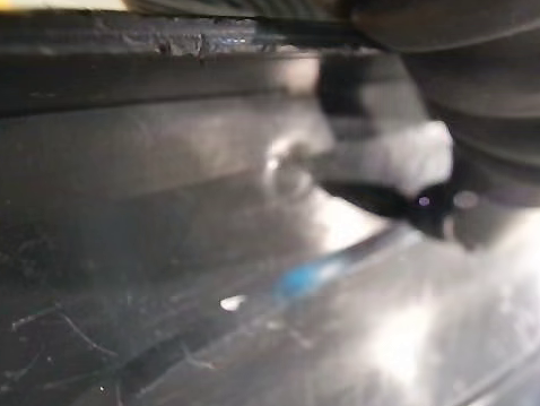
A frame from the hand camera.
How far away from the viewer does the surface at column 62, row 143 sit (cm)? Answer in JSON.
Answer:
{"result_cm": 7.3}
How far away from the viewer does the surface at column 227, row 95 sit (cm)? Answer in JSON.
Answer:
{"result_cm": 8.4}
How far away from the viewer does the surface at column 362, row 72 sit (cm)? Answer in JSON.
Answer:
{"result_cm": 9.1}
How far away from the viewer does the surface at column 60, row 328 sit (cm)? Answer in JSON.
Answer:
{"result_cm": 8.0}
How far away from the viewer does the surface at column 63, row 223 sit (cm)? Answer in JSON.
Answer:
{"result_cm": 7.6}
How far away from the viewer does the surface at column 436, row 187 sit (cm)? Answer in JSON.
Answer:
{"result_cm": 11.4}
